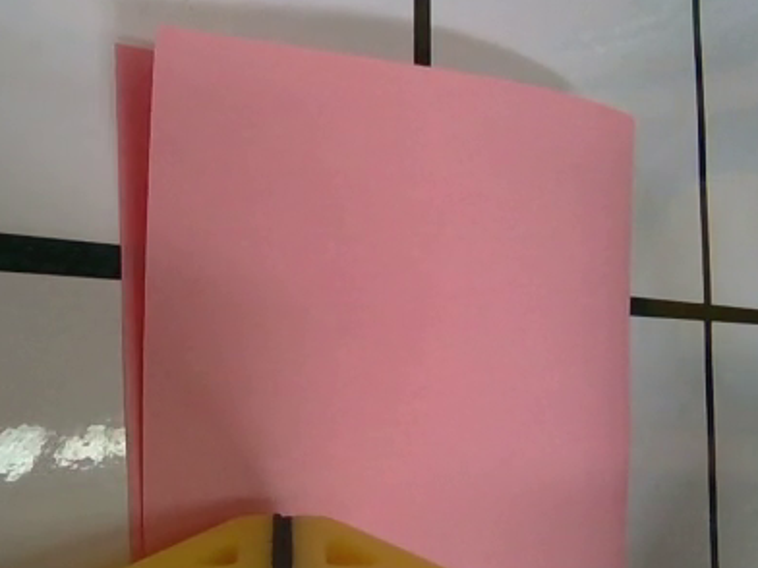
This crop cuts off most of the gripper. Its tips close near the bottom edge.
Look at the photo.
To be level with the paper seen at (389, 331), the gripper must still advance 23 millimetres.
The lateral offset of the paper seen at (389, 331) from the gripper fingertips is 15 millimetres right.
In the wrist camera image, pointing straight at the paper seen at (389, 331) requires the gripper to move up.
